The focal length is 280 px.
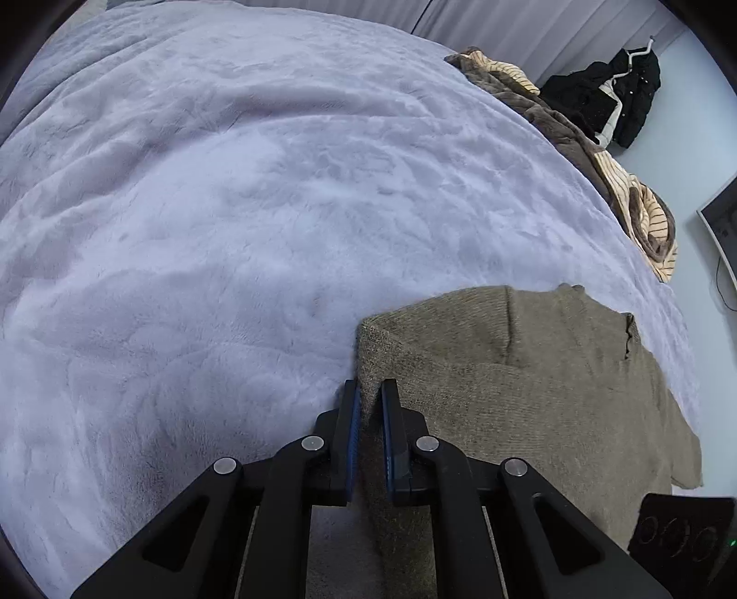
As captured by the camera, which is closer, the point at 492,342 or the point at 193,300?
the point at 193,300

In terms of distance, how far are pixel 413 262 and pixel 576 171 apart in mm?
468

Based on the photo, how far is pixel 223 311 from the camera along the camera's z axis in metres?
0.103

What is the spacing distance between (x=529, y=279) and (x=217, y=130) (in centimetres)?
26.6

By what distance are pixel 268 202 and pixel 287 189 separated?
0.015 metres

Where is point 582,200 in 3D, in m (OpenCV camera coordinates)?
(0.336, -0.181, 0.330)

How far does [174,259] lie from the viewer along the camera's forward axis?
0.103 meters

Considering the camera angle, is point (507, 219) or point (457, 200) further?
point (507, 219)

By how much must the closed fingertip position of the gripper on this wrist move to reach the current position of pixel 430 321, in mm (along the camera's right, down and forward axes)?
(29, -32, 3)

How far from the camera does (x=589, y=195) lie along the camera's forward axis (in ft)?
1.186

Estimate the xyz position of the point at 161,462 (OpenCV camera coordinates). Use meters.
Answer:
(-0.079, 0.056, 0.075)

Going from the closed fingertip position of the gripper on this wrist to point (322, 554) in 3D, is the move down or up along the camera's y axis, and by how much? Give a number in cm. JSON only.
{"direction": "down", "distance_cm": 6.0}

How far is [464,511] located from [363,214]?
0.144 m

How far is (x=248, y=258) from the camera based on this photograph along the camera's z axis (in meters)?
0.117

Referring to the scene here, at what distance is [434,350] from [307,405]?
0.062 meters

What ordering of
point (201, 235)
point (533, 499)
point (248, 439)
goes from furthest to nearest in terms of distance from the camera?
point (201, 235) > point (248, 439) > point (533, 499)

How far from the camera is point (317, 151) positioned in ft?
0.533

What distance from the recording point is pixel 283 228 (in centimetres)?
13.2

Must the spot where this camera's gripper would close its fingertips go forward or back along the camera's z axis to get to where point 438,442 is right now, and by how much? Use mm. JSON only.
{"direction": "back", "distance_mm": 54}

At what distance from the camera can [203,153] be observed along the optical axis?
0.150 meters

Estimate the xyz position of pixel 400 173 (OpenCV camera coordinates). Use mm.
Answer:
(20, -95, 174)

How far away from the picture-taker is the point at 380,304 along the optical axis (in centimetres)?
13.2

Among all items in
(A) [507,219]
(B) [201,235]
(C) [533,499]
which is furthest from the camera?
(A) [507,219]

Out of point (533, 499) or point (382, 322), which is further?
point (382, 322)

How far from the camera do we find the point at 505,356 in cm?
14.4

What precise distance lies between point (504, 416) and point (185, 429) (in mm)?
147

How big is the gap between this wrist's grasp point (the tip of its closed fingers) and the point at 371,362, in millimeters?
20
